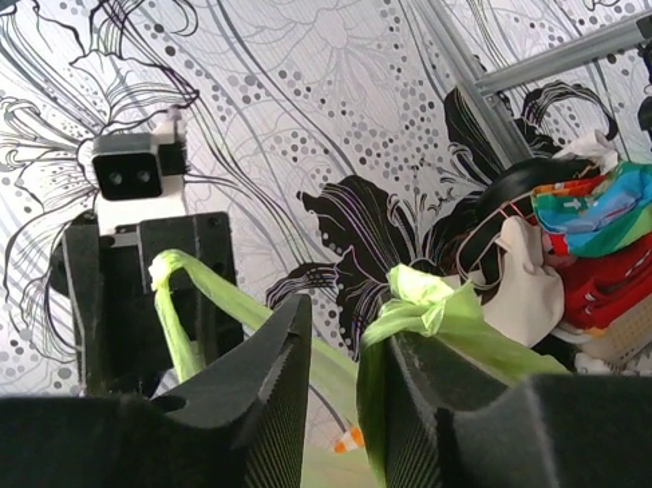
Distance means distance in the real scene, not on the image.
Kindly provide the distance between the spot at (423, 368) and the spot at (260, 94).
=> 843 mm
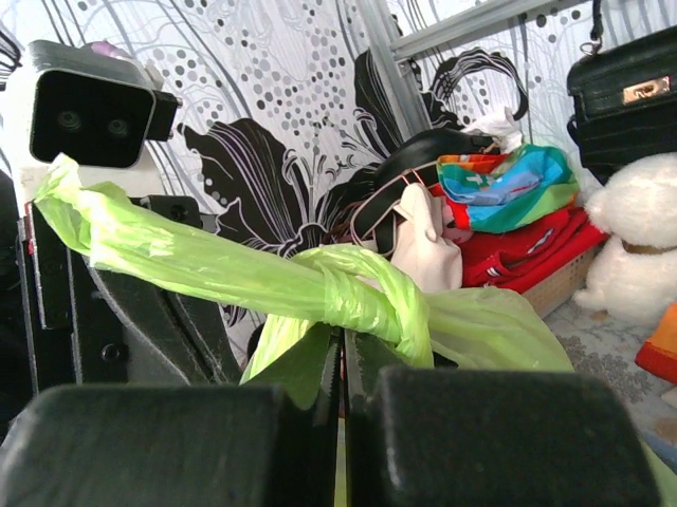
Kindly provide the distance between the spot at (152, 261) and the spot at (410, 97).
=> 774 mm
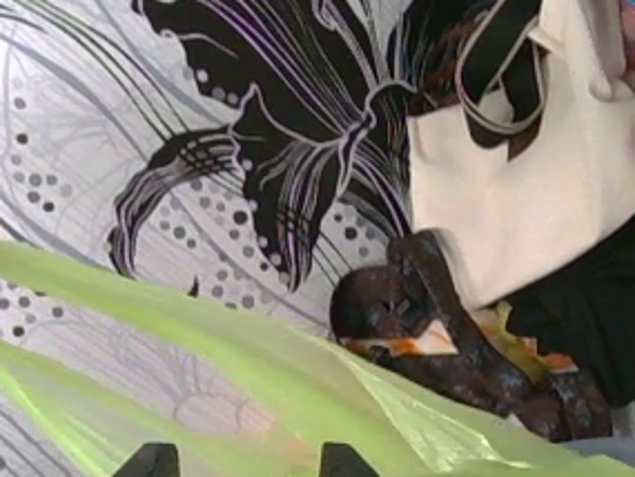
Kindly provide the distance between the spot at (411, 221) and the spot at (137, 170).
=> 320 mm
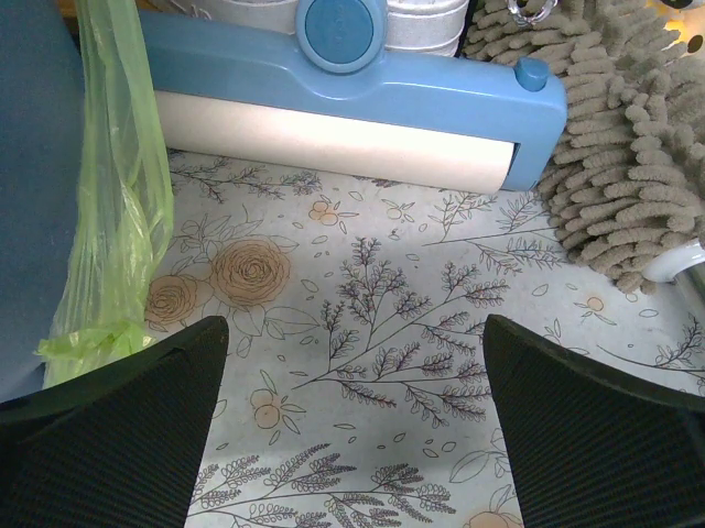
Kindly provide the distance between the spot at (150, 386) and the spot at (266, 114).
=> 163 mm
